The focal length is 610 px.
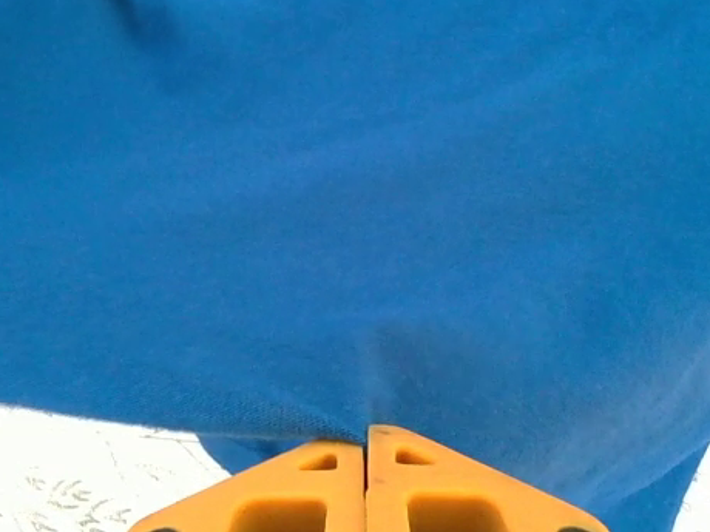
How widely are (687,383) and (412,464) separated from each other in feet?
0.449

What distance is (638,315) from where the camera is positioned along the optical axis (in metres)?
0.179

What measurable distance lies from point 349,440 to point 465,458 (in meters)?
0.017

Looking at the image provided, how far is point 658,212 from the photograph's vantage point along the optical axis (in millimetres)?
190

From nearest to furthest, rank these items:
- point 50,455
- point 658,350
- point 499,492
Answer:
point 499,492 → point 658,350 → point 50,455

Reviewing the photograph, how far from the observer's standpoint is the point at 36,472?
291 millimetres

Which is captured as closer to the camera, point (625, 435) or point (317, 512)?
point (317, 512)

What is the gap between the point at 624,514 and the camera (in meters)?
0.197

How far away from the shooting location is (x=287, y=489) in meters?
0.074

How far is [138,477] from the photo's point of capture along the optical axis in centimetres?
27.2

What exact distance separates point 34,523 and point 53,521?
0.036ft

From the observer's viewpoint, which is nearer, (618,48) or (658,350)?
(658,350)

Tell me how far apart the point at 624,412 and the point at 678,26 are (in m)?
0.135

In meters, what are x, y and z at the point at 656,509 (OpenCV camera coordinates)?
(0.098, 0.079, 0.198)

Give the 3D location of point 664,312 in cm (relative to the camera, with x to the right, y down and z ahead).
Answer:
(9.2, 1.4, 17.9)

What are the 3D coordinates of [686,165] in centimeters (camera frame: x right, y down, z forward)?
(10.7, -3.2, 19.2)

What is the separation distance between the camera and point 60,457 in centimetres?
28.7

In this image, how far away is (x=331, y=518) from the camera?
68mm

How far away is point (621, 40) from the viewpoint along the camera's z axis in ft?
0.691

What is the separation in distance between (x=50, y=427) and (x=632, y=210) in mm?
270

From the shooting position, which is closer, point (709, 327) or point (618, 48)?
point (709, 327)

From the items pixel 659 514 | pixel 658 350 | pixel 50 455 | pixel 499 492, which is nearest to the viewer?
pixel 499 492

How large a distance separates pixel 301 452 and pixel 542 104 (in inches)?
6.68
